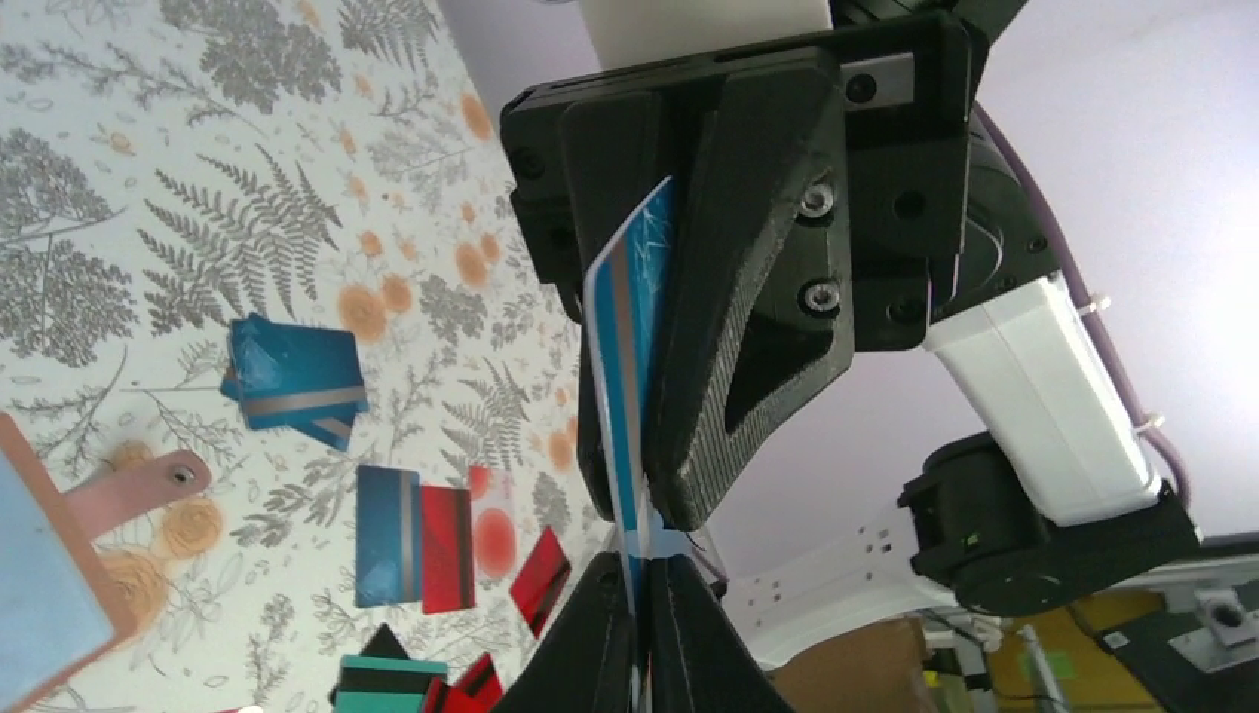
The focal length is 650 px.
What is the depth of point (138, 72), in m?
0.337
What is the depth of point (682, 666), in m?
0.061
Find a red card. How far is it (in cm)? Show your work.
Position in the image: (443, 501)
Opposite edges: (446, 487), (448, 610)
Size in the image = √((448 − 446)² + (610 − 487)²) = 123 px
True size ≈ 8.5 cm
Depth = focal length × true size ÷ size in the image = 650 × 8.5 ÷ 123 = 44.9 cm
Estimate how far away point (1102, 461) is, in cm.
29.7
